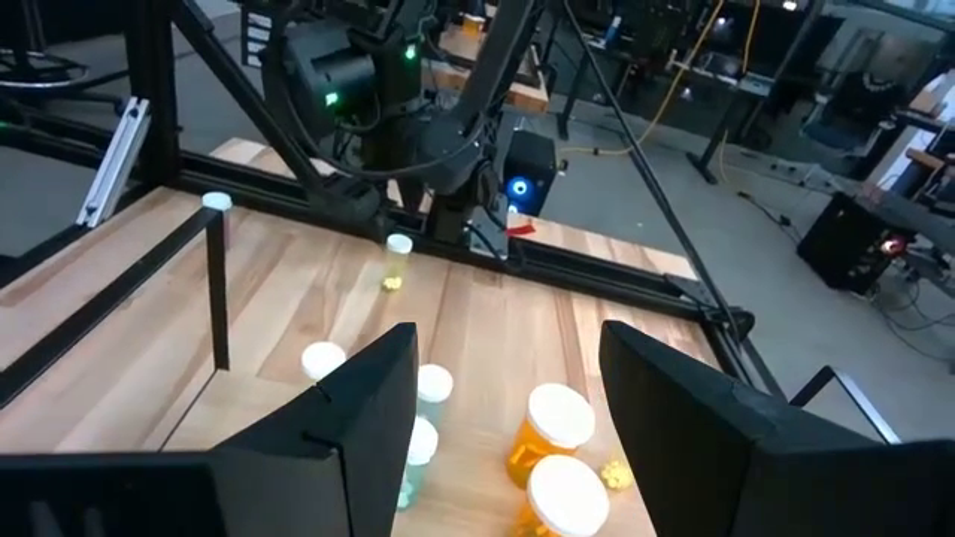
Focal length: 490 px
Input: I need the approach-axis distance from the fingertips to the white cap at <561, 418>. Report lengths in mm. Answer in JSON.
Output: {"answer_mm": 159}
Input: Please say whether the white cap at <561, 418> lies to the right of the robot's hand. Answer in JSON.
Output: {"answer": true}
